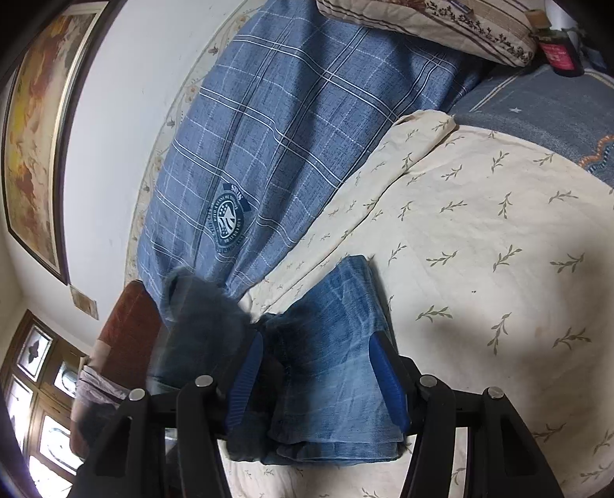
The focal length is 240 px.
Relative to the camera, point [416, 194] sits at a depth of 23.5 cm.
For point [118, 205] versus point [468, 212], the deeper object is point [118, 205].
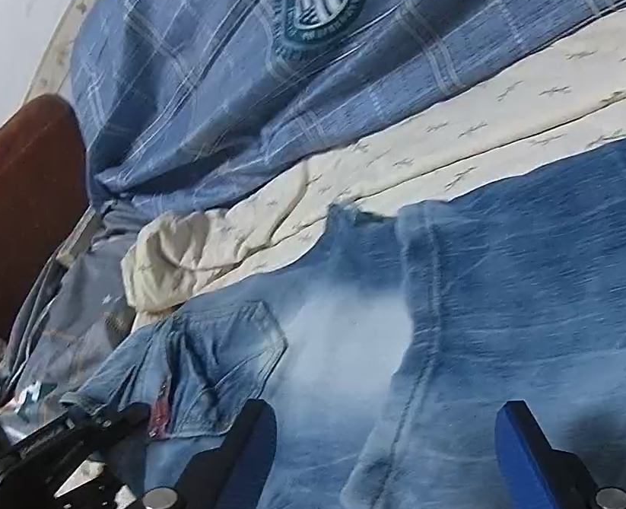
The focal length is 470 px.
Relative to the camera, point [197, 496] sits at a depth of 8.1 cm.
For point [334, 462] versus point [614, 184], the deeper object is point [334, 462].
